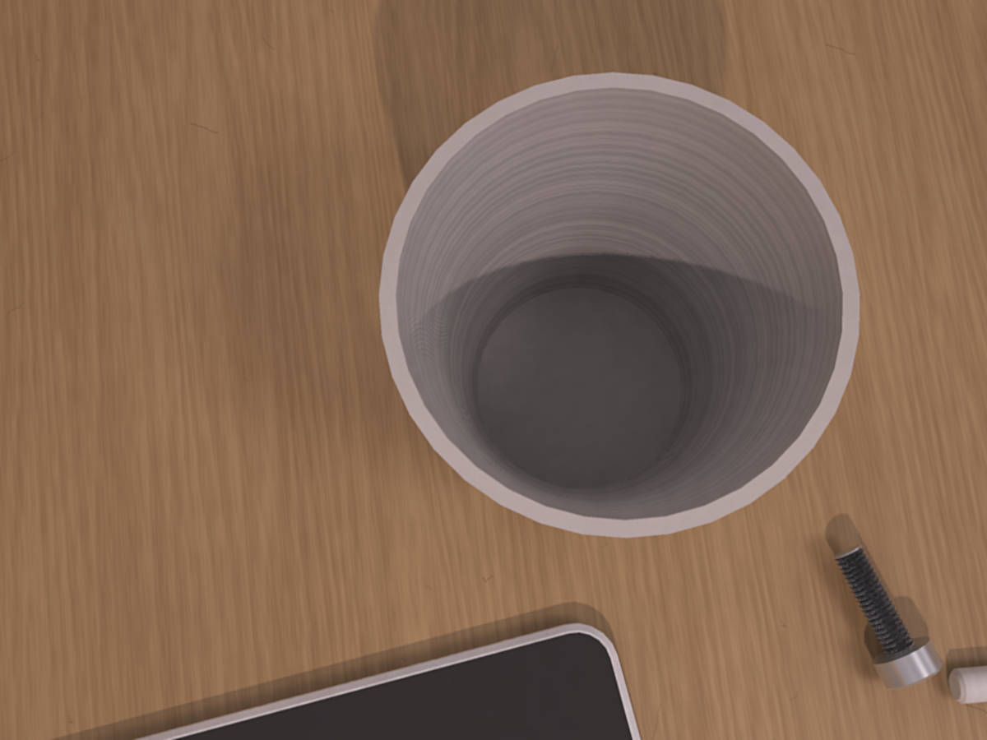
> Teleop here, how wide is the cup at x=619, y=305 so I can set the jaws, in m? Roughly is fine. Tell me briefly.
Edge to edge, the cup at x=619, y=305 spans 0.09 metres.
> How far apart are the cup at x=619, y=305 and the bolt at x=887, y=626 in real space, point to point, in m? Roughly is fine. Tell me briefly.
The real-world distance between the cup at x=619, y=305 and the bolt at x=887, y=626 is approximately 0.10 metres.
